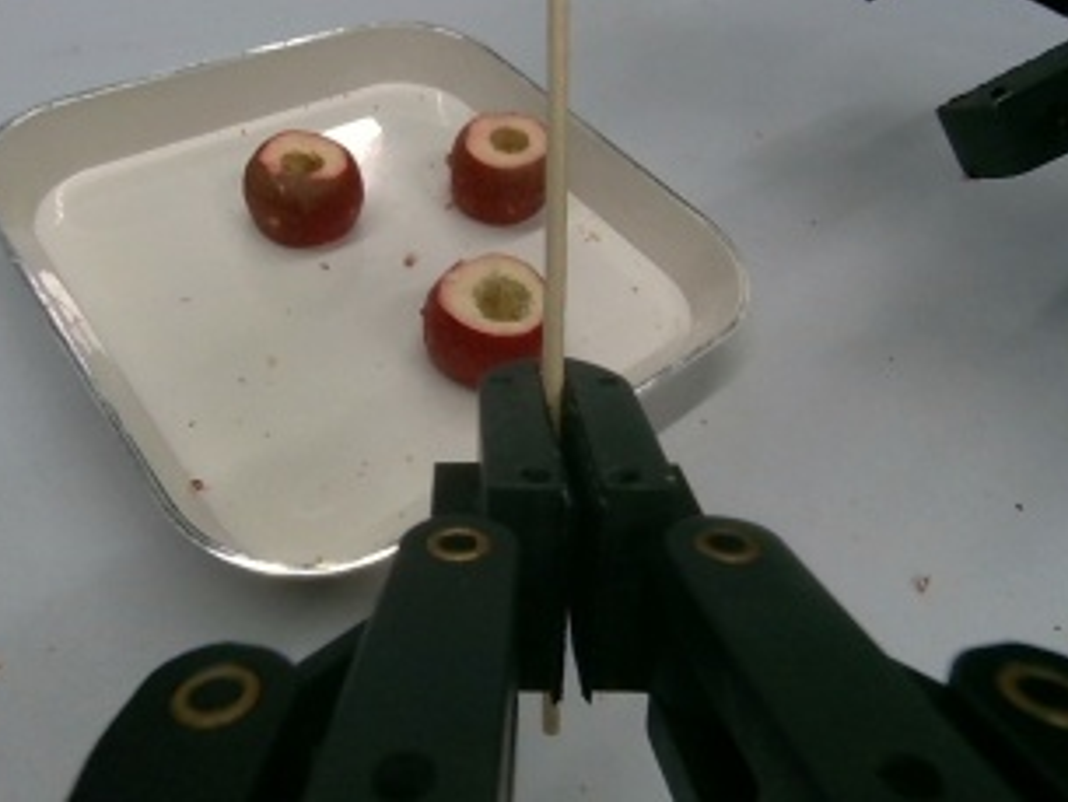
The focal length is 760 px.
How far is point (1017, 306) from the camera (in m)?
0.230
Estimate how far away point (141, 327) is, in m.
0.173
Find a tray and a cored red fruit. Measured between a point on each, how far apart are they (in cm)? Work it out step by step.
Tray: at (285, 411), depth ≈ 16.5 cm
Cored red fruit: at (302, 176), depth ≈ 18.5 cm
Gap in the image plane ≈ 5.6 cm
Depth gap = 18.5 − 16.5 = 2.0 cm
Total distance = √(gap in the image plane² + depth gap²) = √(5.6² + 2.0²) = 5.9 cm
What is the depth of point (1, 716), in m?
0.124
